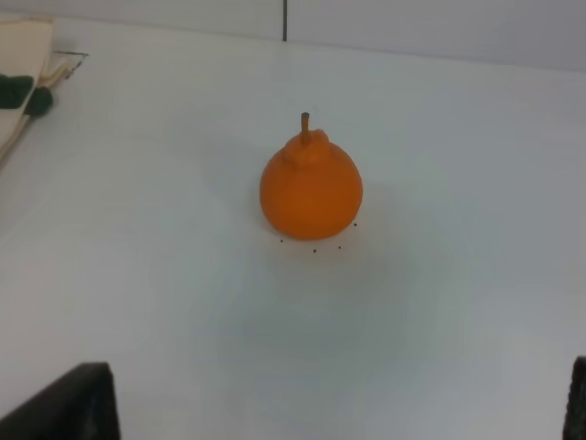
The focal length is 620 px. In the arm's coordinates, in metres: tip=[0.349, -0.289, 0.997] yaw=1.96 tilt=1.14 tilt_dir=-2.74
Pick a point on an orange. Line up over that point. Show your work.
Orange: at (310, 190)
Going straight down, the gripper lands: below the image
Gap right in the image: about -0.006 m
Gap up in the image: about 0.257 m
Image right, in the arm's axes = (cos(yaw), sin(yaw)) = (cos(1.96), sin(1.96)) = (-0.379, 0.925)
Image up, in the arm's axes = (-sin(yaw), cos(yaw)) = (-0.925, -0.379)
Move = gap right * image right + gap up * image up = -0.006 * (-0.379, 0.925) + 0.257 * (-0.925, -0.379) = (-0.235, -0.103) m
Goal = tip + move = (0.349, -0.289) + (-0.235, -0.103) = (0.114, -0.392) m
Length of the move = sqrt((-0.235)^2 + (-0.103)^2) = 0.257 m
Lined up before the move (within 0.02 m)? 0.257 >= 0.02, so no
